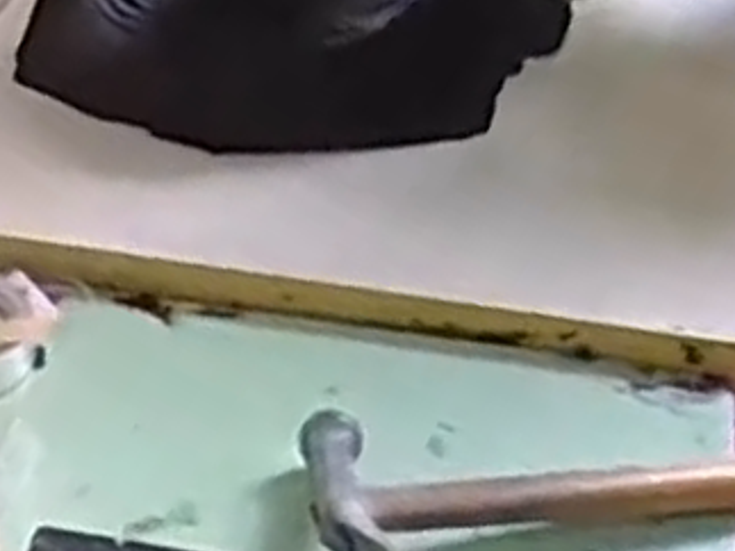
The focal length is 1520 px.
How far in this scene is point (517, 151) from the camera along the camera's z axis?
0.979m

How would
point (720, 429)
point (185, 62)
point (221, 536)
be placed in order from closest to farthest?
1. point (221, 536)
2. point (720, 429)
3. point (185, 62)

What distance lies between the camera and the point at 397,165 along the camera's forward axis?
947mm

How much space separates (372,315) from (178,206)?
0.555 ft

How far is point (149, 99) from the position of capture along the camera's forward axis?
97.0cm

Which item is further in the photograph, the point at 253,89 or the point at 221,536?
the point at 253,89

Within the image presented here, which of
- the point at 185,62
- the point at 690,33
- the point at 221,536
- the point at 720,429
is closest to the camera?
the point at 221,536

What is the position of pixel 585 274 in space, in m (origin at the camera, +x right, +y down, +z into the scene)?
(0.144, -0.001, 1.010)

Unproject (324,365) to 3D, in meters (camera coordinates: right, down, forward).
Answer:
(-0.023, 0.047, 0.796)

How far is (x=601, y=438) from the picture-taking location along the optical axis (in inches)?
29.96

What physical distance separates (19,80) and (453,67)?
0.290 meters

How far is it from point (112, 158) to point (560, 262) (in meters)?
0.300

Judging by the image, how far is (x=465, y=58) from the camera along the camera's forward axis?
1021 millimetres

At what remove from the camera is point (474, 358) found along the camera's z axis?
0.806m

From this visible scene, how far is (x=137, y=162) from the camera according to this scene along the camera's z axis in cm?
92.2

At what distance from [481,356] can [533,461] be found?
0.075m

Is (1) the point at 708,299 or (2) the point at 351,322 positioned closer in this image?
(2) the point at 351,322

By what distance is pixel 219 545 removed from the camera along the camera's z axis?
689 millimetres

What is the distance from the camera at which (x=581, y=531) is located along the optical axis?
27.33 inches

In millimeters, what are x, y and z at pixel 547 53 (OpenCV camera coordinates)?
(126, -155, 1062)

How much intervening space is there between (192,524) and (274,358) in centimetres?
13.6

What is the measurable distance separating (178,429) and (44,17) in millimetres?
390

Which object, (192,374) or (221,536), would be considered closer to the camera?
(221,536)
